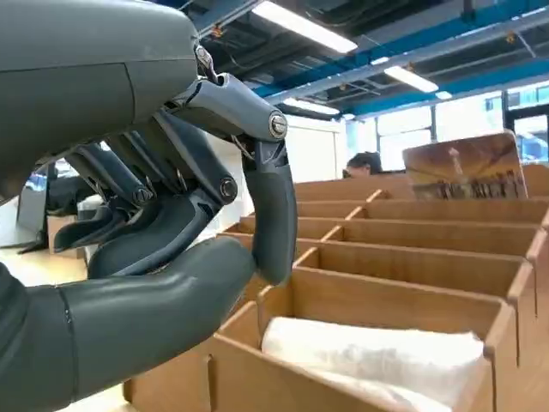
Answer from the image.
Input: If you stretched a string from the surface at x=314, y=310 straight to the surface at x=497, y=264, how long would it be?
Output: 0.077 m.
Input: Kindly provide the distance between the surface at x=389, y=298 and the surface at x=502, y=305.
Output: 0.039 m.
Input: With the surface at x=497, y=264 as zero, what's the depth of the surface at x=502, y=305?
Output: -0.021 m.
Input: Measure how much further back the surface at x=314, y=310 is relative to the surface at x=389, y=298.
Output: 0.027 m.
